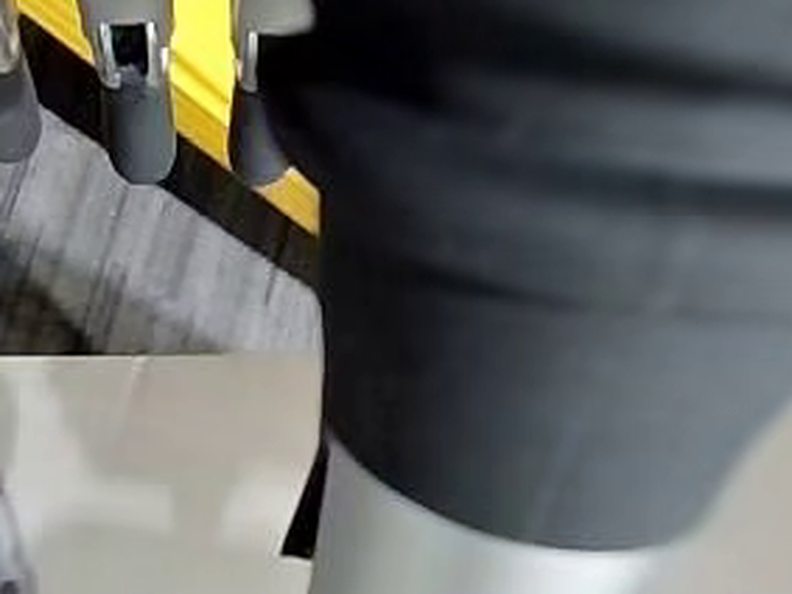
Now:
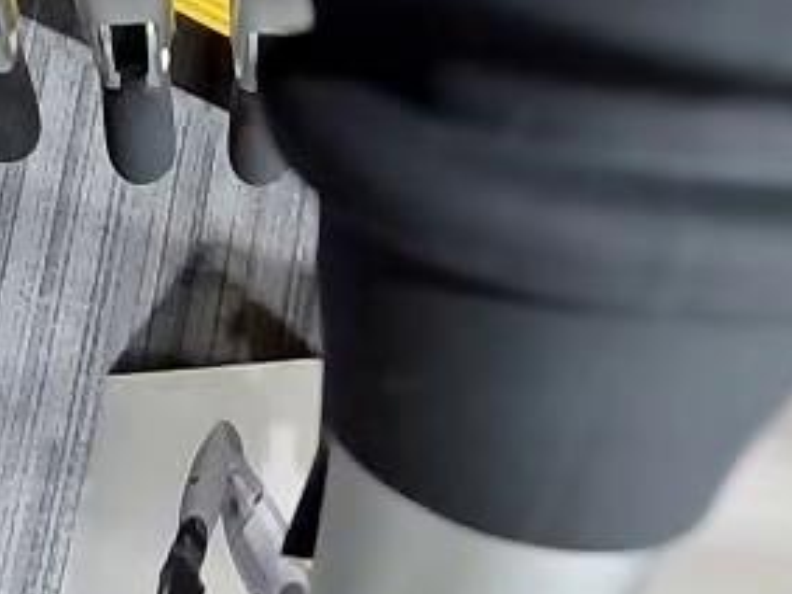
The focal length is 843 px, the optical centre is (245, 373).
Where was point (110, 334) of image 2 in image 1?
out of view
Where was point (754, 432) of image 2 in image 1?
on the gripper
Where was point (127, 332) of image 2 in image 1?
out of view
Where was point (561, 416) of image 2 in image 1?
on the gripper
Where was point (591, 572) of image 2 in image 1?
on the gripper
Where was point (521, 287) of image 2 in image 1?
on the gripper
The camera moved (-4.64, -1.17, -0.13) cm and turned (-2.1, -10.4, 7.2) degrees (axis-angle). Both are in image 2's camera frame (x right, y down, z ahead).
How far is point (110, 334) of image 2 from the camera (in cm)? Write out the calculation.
Match in image 1: out of view, so can't triangulate
Depth ≈ 68.3 cm
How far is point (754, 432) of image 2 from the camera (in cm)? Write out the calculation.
Match in image 1: it moves with the camera, so can't triangulate
Depth ≈ 7.0 cm
